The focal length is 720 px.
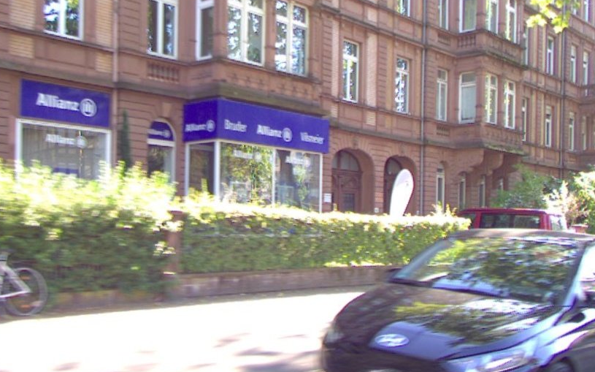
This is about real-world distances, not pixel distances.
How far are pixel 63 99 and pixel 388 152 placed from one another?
14.6 meters

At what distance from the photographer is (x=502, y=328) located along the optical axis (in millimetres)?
5018

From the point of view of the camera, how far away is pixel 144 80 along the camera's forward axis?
19.0 meters

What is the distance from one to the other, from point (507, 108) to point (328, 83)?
451 inches

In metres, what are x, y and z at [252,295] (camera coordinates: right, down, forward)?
(-0.82, 1.90, 12.98)

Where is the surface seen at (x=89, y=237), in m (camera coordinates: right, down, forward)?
(-3.14, 0.75, 10.58)

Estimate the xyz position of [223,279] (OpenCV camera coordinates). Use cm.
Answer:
(-134, 161, 1288)

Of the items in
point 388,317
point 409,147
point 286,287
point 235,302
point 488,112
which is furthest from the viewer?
point 488,112

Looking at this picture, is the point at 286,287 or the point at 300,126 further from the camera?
the point at 300,126

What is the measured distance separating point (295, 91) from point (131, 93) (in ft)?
17.9

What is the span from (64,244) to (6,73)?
743cm

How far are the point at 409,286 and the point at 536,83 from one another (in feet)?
117

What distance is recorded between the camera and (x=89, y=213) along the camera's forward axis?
34.7ft

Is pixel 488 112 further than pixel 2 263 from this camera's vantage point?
Yes

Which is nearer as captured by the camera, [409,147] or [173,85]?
[173,85]

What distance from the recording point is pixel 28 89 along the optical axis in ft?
54.1

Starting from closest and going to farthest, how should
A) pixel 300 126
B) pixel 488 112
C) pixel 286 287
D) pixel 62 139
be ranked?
pixel 286 287
pixel 62 139
pixel 300 126
pixel 488 112

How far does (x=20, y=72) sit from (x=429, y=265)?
42.5ft

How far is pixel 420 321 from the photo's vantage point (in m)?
5.19

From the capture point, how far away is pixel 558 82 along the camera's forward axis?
41978 mm

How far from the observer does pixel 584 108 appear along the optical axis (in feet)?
146

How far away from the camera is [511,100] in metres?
34.3

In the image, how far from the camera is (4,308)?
29.8ft
